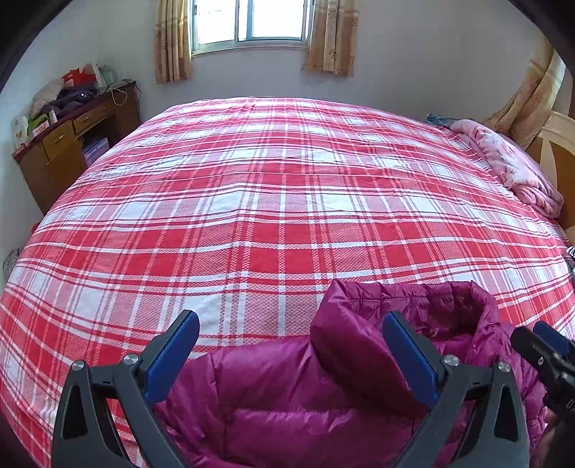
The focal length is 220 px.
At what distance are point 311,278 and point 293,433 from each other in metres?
0.149

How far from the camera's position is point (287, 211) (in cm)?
28.8

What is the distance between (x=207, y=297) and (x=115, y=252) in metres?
0.161

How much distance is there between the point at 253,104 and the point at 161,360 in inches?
34.07

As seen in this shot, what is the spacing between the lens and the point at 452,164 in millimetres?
482

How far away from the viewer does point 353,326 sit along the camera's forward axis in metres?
0.127

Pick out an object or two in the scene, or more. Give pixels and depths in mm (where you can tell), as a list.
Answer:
- bed [280,201]: 301 mm
- jacket [294,406]: 117 mm
- desk [68,143]
- pink quilt [503,161]

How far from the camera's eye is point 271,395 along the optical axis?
4.72 inches

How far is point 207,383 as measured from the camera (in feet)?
0.395

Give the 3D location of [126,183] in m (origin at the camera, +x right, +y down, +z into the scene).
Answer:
(-0.319, -0.124, 0.332)

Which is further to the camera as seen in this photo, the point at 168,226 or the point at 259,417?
the point at 168,226

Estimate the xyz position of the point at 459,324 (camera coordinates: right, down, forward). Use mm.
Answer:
(176, 79, 169)

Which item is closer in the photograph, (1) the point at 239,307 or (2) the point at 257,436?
(2) the point at 257,436

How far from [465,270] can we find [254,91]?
5.822ft

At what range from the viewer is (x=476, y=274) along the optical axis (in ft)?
0.750

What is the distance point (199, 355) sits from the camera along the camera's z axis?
0.165 meters

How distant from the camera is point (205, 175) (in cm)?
34.5

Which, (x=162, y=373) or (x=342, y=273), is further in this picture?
(x=342, y=273)
